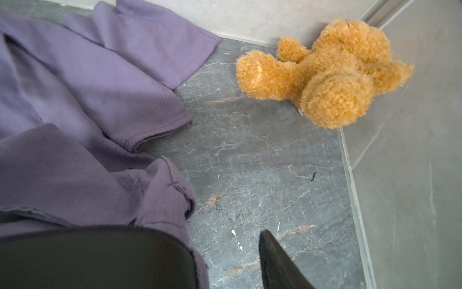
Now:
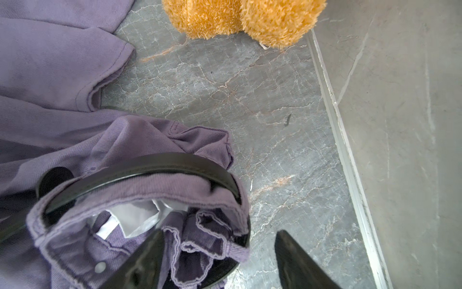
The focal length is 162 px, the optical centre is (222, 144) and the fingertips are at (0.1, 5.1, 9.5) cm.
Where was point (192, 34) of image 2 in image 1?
[252, 95]
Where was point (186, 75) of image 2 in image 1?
[237, 122]
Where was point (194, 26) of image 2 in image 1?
[257, 92]
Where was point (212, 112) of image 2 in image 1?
[254, 156]
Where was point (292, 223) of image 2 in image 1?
[309, 269]
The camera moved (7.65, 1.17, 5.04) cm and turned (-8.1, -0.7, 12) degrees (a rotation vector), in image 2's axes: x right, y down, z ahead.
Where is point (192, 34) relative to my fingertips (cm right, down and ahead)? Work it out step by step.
Same point in image 1: (252, 95)
Lens distortion: small
Without the rotation = (252, 95) rotated by (8.1, 0.7, -12) degrees = (242, 63)
Parallax in x = 242 - 192 = 50 px
Pixels from centre = 242 - 222 = 20 px
Depth = (focal length · move right - pixels from centre · move ahead) / parallax = (162 · 7.65 - 20 · 5.04) / 50 = (1239.3 - 100.8) / 50 = 1138.5 / 50 = 22.8 cm
Right of the camera ≈ -4.3 cm
Down from the camera ≈ -14.5 cm
From the fingertips = (right, down, depth) - fingertips = (-4.3, -14.5, 22.8) - (0.1, 5.1, 9.5) = (-4.4, -19.6, 13.3) cm
If I closed now, would that point be between the fingertips? no
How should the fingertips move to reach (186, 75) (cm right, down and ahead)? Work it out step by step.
Same point in image 1: (237, 122)
Lens distortion: small
Without the rotation = (237, 122) rotated by (8.1, 0.7, -12) degrees = (232, 95)
Parallax in x = 232 - 186 = 46 px
Pixels from centre = 232 - 222 = 10 px
Depth = (focal length · move right - pixels from centre · move ahead) / parallax = (162 · 7.65 - 10 · 5.04) / 46 = (1239.3 - 50.4) / 46 = 1188.9 / 46 = 25.8 cm
Right of the camera ≈ -5.8 cm
Down from the camera ≈ -10.3 cm
From the fingertips = (right, down, depth) - fingertips = (-5.8, -10.3, 25.8) - (0.1, 5.1, 9.5) = (-5.9, -15.4, 16.3) cm
If I closed now, would that point be between the fingertips? no
